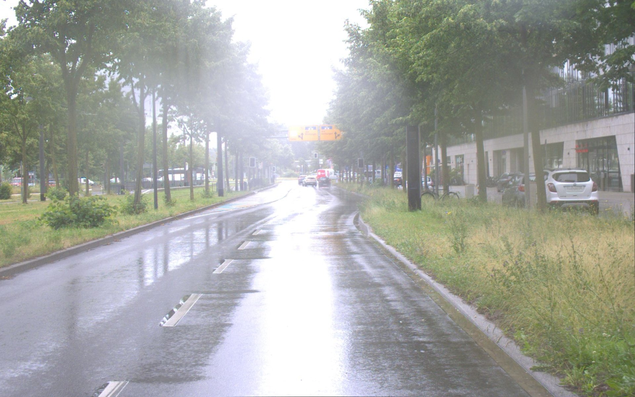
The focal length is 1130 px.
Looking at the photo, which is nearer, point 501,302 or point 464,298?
point 501,302

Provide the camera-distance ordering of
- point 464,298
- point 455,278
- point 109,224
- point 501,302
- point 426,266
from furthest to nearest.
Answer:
point 109,224, point 426,266, point 455,278, point 464,298, point 501,302

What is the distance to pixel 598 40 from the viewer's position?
97.0 ft

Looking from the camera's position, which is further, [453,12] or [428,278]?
[453,12]

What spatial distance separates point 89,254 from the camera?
20.2 m

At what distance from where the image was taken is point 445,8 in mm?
27268

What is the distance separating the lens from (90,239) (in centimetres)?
2276

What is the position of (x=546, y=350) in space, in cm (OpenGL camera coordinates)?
(183, -123, -898)

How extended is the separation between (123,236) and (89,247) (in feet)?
13.9

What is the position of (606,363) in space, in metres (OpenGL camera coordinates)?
(2.03, -1.17, -7.92)

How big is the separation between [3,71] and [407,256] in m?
42.4

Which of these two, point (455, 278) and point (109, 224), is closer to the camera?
point (455, 278)

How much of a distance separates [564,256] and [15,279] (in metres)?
7.67

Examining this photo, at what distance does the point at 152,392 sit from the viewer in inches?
310

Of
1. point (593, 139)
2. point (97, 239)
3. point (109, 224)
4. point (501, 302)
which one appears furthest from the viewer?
point (593, 139)

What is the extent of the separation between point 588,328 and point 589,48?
71.2ft

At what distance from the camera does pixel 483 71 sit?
92.8 feet

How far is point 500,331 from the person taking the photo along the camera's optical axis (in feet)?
34.3

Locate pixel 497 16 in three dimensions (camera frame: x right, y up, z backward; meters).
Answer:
(4.66, 4.51, -28.89)

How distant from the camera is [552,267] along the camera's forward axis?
37.2 ft

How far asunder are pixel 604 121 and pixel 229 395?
69591 mm

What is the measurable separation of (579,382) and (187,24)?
3308 cm

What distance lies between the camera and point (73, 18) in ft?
86.5
